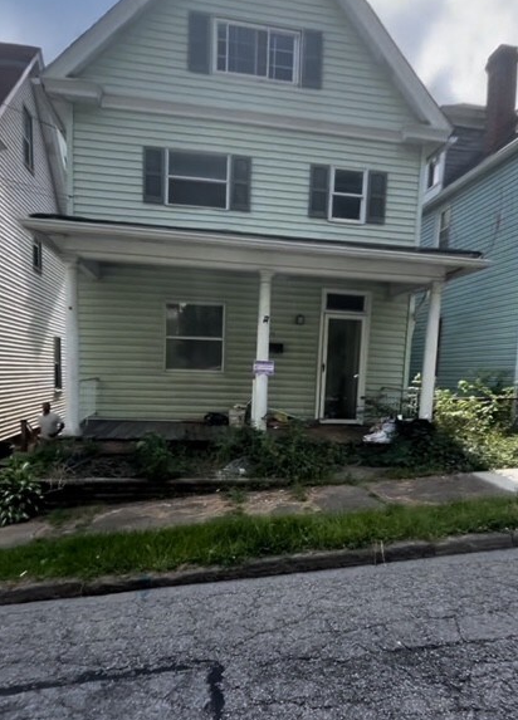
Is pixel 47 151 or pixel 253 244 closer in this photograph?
pixel 253 244

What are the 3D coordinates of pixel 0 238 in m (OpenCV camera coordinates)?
(-4.15, -1.96, 6.29)

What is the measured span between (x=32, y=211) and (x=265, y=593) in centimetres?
830

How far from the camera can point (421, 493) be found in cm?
395

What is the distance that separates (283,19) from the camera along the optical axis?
5.94m

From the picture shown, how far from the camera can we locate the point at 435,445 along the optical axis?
5.02 meters

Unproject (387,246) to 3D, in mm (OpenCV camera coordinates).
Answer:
(1781, -1566, 5343)

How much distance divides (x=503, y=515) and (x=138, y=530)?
2928 millimetres

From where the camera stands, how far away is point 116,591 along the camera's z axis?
247 centimetres

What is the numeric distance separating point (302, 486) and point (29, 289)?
6.62m

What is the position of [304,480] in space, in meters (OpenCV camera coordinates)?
(0.49, 1.28, 4.23)

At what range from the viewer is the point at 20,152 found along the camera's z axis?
7104 mm

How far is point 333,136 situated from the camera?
249 inches

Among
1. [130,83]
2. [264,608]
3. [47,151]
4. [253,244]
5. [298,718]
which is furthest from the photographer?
[47,151]

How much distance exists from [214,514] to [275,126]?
582 centimetres

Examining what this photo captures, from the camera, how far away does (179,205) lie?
20.0 ft

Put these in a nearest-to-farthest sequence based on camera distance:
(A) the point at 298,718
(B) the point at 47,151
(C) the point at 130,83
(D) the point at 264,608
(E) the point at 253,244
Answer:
(A) the point at 298,718
(D) the point at 264,608
(E) the point at 253,244
(C) the point at 130,83
(B) the point at 47,151

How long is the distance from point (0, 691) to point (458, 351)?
894 cm

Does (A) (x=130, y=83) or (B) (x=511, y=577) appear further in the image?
(A) (x=130, y=83)

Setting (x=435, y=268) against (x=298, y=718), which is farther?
(x=435, y=268)

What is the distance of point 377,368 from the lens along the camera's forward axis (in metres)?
6.79

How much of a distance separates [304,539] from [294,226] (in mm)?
4951

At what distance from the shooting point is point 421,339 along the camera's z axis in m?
9.67
